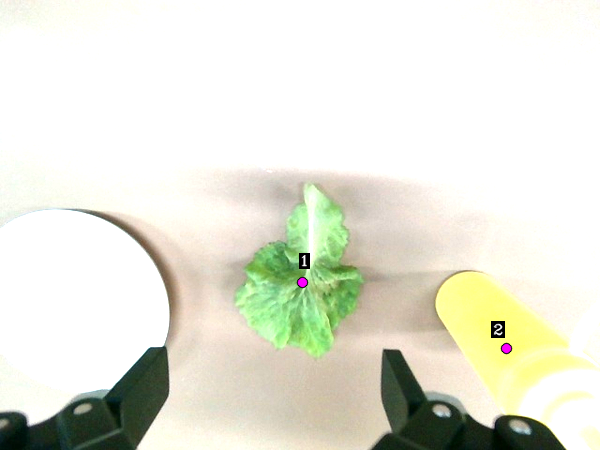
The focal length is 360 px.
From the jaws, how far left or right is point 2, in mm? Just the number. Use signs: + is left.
-149

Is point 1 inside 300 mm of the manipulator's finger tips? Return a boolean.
true

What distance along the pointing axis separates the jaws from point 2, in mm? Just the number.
74

